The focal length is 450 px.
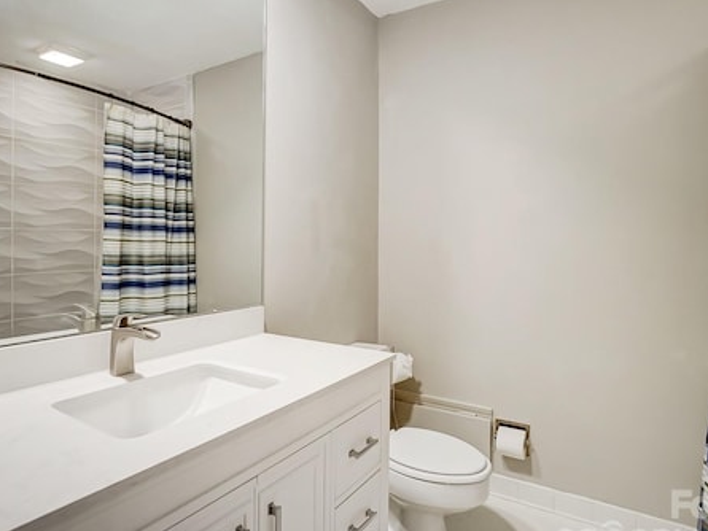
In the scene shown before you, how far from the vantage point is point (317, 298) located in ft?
6.70

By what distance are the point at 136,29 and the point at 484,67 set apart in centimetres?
162

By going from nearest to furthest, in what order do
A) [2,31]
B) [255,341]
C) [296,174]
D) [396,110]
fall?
[2,31], [255,341], [296,174], [396,110]

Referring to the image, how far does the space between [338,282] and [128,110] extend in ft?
3.97

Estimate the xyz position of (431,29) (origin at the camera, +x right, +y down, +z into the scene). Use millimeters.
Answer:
(401, -1236, 2336)

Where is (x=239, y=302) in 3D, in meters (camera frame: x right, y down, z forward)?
(-0.43, 0.14, 1.66)

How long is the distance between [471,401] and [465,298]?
20.3 inches

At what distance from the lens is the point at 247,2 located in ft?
5.34

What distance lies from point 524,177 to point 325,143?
95cm

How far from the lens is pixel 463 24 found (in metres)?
2.26

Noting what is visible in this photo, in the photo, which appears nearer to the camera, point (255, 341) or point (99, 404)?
point (99, 404)

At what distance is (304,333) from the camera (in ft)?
6.46

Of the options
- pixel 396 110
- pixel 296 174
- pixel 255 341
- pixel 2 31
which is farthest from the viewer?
pixel 396 110

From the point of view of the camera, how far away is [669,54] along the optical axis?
188cm

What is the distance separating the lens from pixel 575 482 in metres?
2.13

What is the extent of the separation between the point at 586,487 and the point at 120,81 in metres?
2.42

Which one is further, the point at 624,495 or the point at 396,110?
the point at 396,110

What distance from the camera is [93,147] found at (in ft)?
3.85

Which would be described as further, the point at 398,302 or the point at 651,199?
the point at 398,302

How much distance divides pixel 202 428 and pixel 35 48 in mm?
1009

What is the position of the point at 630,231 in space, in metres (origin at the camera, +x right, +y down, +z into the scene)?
(1.16, -0.15, 1.98)

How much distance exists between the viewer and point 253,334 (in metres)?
1.70

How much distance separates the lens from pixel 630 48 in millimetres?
1942
